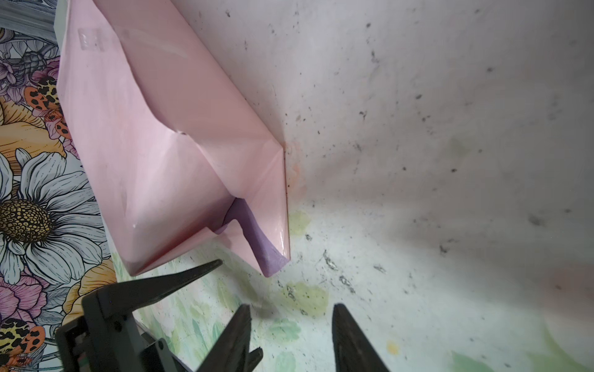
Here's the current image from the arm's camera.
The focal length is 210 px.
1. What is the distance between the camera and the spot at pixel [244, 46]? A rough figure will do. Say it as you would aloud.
sixteen centimetres
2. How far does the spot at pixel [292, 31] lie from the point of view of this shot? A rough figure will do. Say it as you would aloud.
thirteen centimetres
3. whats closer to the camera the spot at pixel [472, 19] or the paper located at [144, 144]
the spot at pixel [472, 19]
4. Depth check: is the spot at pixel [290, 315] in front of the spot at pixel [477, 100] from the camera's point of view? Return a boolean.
false
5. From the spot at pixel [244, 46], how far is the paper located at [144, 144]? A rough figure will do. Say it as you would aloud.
ten centimetres
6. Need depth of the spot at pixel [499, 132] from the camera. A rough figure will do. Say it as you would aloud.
nine centimetres
